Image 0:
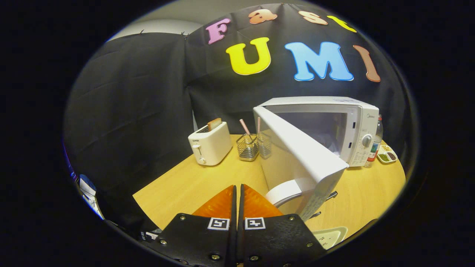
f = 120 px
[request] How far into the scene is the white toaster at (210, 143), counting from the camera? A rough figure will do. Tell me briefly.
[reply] Roughly 46 cm.
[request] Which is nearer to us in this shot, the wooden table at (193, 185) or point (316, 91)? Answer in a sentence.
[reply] The wooden table at (193, 185) is nearer.
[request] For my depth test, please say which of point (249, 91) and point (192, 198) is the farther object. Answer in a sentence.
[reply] It would be point (249, 91).
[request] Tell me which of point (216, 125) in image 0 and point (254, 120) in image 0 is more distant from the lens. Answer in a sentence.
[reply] That would be point (254, 120) in image 0.
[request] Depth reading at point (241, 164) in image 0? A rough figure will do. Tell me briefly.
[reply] Roughly 47 cm.
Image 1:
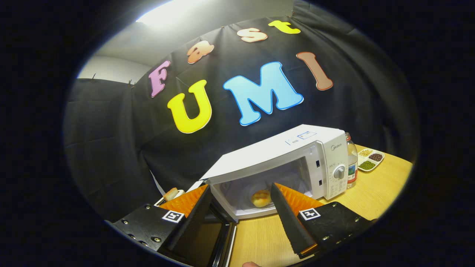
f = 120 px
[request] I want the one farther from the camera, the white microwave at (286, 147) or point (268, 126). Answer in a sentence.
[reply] Point (268, 126) is further.
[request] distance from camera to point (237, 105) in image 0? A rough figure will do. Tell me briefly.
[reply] Depth: 76 cm.
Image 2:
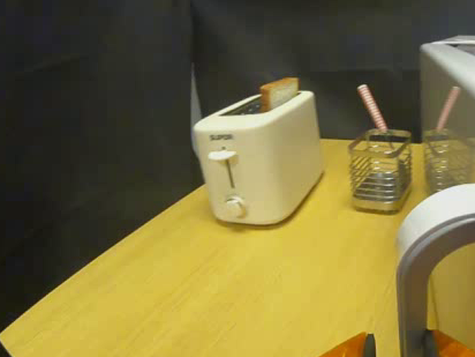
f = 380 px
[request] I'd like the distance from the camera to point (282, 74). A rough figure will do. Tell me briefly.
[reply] 85 cm or so.
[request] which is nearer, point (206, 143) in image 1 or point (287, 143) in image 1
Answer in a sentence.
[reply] The closer one is point (287, 143) in image 1.
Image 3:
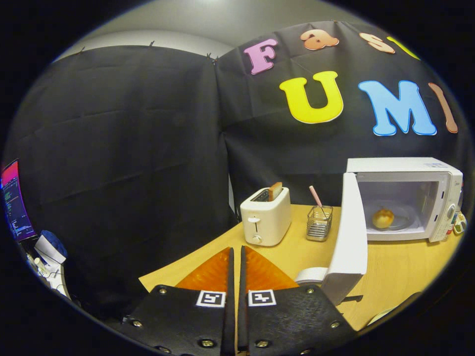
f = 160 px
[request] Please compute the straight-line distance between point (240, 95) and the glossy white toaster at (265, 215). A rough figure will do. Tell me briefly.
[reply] Roughly 81 cm in a straight line.
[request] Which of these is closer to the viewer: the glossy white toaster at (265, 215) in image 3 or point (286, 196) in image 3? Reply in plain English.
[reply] The glossy white toaster at (265, 215) in image 3, by the look of it.
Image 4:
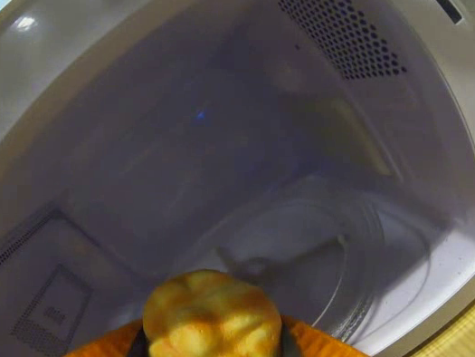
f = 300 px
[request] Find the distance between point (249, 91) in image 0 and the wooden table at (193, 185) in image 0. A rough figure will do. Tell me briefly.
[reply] approx 64 cm
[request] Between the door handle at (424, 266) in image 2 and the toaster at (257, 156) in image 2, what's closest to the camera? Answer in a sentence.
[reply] It's the door handle.
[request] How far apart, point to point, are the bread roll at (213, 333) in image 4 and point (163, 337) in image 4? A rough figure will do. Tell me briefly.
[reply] Approximately 2 cm.
